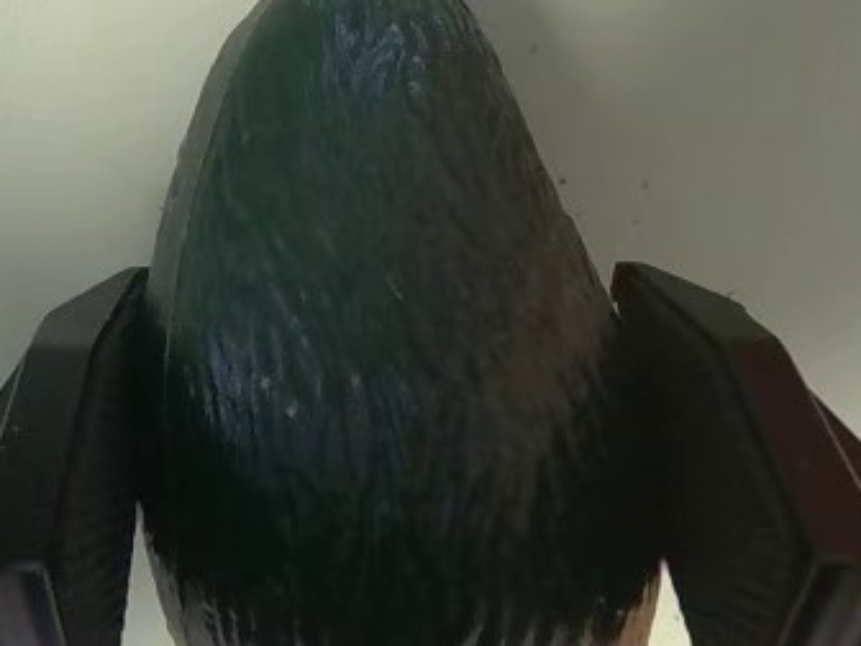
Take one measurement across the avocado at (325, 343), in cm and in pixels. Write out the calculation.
Real size ≈ 4.6 cm
Endpoints: (144, 343), (611, 343)
Apparent size = 611 − 144 = 467 px
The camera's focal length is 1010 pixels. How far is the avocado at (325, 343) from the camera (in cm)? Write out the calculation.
Depth = focal length × real size ÷ apparent size = 1010 × 4.6 ÷ 467 = 9.9 cm
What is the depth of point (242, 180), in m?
0.097
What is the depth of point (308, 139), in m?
0.096
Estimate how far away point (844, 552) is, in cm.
7.9
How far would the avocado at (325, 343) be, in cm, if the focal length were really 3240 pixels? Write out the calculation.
Depth = focal length × real size ÷ apparent size = 3240 × 4.6 ÷ 467 = 31.9 cm
